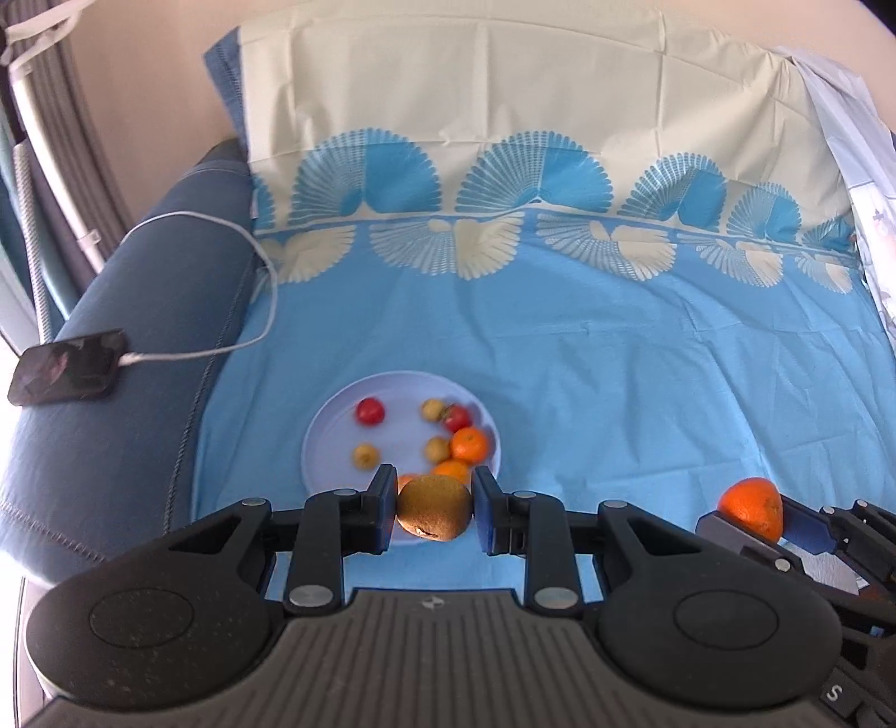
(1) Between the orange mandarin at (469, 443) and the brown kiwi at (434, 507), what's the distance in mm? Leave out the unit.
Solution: 272
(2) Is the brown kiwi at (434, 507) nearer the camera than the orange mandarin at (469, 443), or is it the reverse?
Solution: brown kiwi
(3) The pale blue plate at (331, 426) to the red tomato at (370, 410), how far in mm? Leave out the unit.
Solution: 46
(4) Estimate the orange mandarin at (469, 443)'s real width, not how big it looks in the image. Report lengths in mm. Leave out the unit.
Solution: 40
